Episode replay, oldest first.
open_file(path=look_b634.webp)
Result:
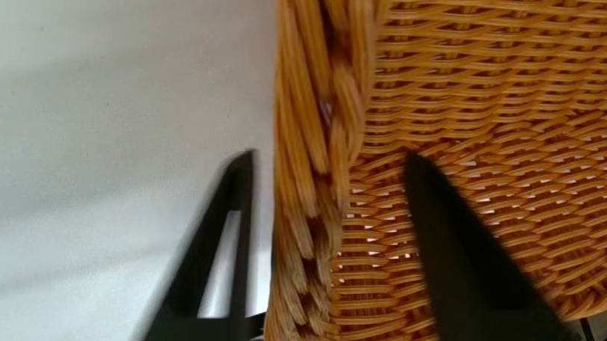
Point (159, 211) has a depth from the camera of 185mm.
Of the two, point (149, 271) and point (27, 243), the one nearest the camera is point (27, 243).
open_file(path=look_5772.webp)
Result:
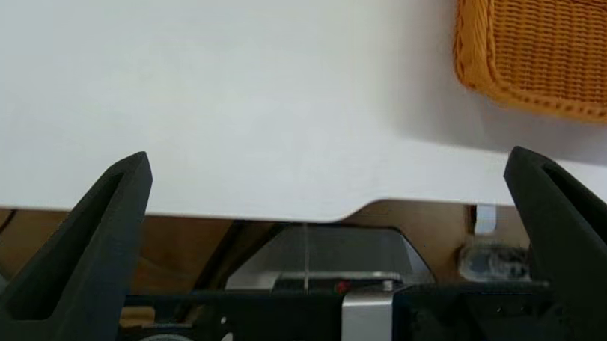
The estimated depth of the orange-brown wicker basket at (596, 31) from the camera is 530mm.
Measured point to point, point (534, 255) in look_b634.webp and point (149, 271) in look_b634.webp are 158mm apart.
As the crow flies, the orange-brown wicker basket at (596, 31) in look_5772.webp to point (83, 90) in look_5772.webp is 522mm.
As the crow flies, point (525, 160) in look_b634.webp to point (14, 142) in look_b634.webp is 196mm.
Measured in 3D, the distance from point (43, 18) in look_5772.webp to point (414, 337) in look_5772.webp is 429mm.
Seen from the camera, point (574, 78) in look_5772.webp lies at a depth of 518mm.
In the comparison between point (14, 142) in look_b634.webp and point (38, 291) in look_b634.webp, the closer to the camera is point (14, 142) in look_b634.webp.
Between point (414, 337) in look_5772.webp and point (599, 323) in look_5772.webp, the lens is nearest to point (599, 323) in look_5772.webp.
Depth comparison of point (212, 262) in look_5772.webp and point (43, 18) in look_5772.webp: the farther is point (212, 262) in look_5772.webp.
